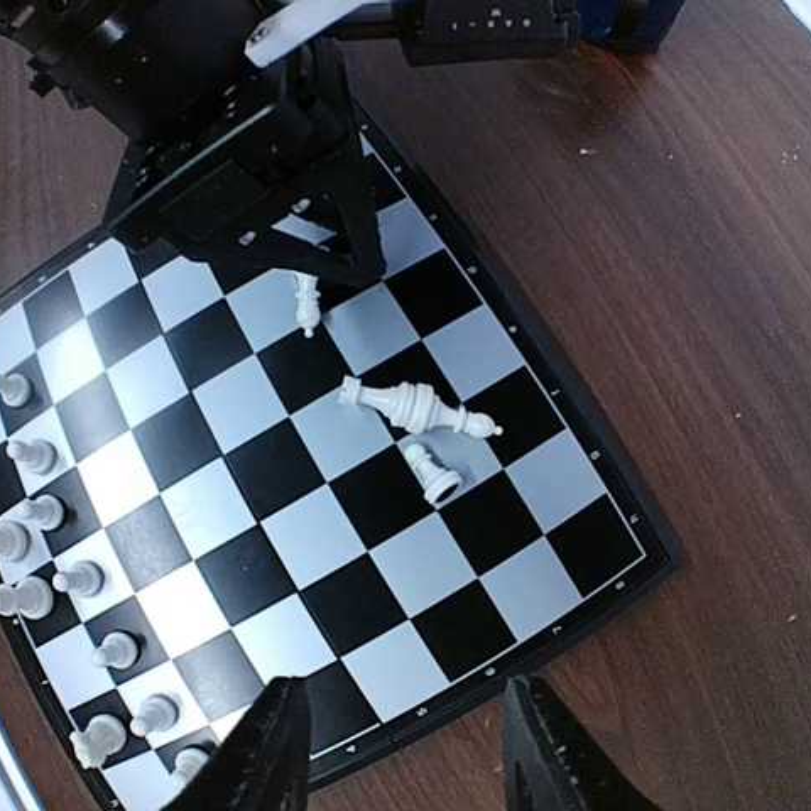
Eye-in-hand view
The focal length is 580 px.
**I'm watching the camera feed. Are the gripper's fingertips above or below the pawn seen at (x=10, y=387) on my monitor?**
below

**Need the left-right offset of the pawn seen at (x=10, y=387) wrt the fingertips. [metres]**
0.182 m left

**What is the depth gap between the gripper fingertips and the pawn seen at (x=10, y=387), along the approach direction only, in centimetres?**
14.7 cm

